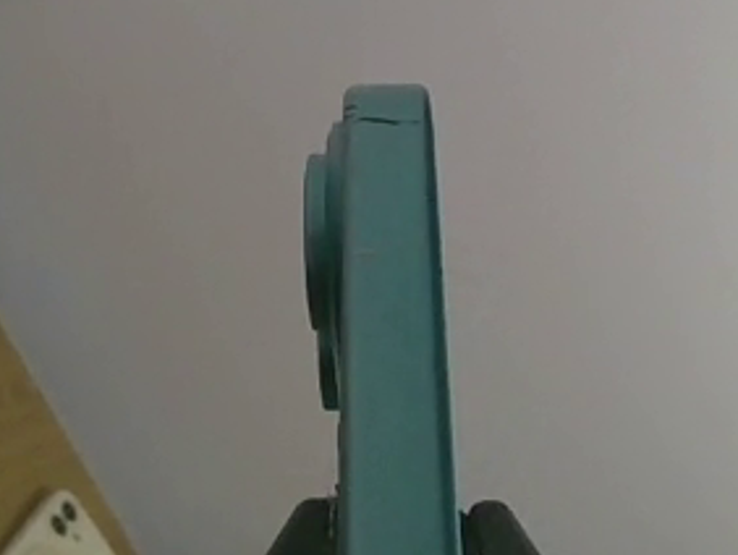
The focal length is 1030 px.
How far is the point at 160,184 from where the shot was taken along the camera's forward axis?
0.817 meters

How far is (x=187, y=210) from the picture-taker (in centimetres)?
81.6

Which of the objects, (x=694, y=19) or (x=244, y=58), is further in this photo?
(x=244, y=58)

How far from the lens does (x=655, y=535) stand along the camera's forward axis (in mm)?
784

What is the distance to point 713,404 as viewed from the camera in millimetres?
763

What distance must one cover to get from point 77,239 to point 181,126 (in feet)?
0.414

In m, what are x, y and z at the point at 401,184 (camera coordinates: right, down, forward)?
(0.003, -0.008, 0.083)

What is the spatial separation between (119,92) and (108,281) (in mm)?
151

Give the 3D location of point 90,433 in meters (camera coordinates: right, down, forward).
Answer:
(-0.225, 0.125, 0.849)

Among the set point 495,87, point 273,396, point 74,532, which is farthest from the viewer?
point 273,396

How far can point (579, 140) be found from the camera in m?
0.756

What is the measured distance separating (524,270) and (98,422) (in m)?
0.364

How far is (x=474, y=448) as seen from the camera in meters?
0.803

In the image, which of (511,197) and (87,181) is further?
(87,181)

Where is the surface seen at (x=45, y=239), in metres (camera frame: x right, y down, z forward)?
(-0.260, -0.032, 0.837)

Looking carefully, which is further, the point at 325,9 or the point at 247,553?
the point at 247,553

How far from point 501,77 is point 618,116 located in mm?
92

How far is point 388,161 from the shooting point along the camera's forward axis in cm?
8.3

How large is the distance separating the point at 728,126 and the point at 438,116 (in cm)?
21.4

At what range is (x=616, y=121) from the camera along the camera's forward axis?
0.749m

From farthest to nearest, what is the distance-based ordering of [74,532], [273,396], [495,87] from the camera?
[273,396], [495,87], [74,532]

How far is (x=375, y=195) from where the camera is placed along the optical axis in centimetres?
8.2

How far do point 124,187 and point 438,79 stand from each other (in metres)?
0.264
